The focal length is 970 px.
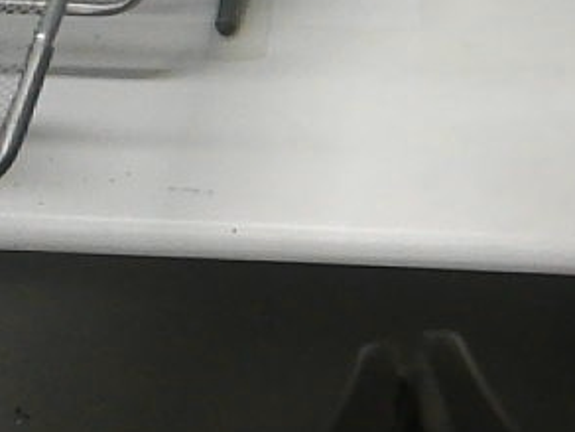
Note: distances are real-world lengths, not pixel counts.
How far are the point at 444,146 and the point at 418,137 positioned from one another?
0.043 feet

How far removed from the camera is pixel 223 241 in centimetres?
43.2

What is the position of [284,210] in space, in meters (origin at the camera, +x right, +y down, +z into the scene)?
(-0.001, -0.003, 0.431)

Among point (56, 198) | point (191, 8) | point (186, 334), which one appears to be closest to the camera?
point (56, 198)

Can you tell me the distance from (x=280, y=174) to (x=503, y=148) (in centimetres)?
10.1

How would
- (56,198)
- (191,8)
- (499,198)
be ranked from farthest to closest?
(191,8) → (56,198) → (499,198)

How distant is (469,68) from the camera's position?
1.493ft

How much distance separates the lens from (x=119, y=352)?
1242 mm

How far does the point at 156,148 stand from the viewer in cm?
45.7

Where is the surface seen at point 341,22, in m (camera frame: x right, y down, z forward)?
(0.027, -0.096, 0.479)

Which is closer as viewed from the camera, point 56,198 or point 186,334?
point 56,198

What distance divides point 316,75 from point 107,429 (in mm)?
828

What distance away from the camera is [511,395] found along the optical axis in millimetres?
1100

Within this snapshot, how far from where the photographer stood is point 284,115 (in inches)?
17.95

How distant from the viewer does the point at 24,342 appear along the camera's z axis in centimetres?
126.8

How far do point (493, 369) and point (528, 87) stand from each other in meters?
0.72

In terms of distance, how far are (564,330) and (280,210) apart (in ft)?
2.52

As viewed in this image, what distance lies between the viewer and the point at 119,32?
49.5 centimetres

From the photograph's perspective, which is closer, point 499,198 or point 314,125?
point 499,198

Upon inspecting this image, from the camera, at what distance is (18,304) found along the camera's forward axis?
50.85 inches

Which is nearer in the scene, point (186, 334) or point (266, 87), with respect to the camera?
point (266, 87)

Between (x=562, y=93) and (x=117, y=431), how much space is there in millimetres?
876

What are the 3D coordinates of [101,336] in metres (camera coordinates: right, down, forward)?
(-0.227, 0.147, 1.255)
